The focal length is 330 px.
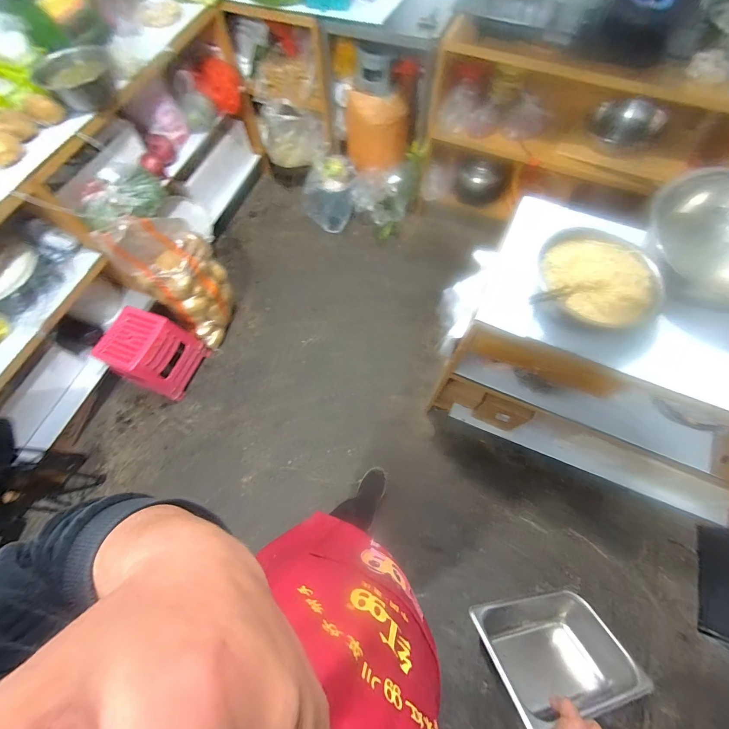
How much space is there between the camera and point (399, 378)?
1.505 metres

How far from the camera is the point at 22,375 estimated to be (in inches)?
45.39

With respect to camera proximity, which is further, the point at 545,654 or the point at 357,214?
the point at 357,214

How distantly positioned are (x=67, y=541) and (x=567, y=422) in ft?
4.023

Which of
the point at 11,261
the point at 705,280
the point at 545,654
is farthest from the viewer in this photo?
the point at 11,261

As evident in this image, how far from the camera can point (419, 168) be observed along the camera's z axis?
1671 millimetres

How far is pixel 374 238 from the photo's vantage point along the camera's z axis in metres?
1.853

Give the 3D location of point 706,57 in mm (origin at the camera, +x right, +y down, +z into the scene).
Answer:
(1100, -988, 1072)

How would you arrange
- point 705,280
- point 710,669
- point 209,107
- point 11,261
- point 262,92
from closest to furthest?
point 705,280 < point 11,261 < point 710,669 < point 209,107 < point 262,92

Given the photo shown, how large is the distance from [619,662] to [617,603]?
901mm

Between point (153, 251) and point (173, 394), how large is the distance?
0.606 meters

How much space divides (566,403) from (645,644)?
96.0 centimetres

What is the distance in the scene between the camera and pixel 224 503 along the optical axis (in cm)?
135.5

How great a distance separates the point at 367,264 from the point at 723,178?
1356 millimetres

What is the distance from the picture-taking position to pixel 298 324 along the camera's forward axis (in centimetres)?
168.9

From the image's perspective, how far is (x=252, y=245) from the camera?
1.867 m

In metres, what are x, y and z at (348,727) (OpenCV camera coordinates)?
(-0.013, 0.283, 0.261)

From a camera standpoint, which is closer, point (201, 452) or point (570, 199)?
point (201, 452)

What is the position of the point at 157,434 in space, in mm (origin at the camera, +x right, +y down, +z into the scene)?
(-911, 307, 1457)

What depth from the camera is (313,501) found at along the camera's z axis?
140.8 cm

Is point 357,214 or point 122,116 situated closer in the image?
point 122,116

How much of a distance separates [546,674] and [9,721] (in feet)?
2.808

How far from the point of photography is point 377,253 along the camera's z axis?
184.0 cm
